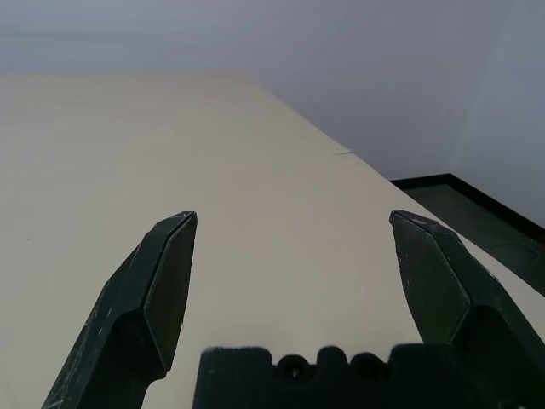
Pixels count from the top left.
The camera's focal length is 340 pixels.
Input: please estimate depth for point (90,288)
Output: 24.0 centimetres.
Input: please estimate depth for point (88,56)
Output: 83.9 centimetres.
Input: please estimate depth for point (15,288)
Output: 23.6 centimetres.
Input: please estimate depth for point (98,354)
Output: 6.5 centimetres.
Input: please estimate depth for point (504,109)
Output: 151.8 centimetres.
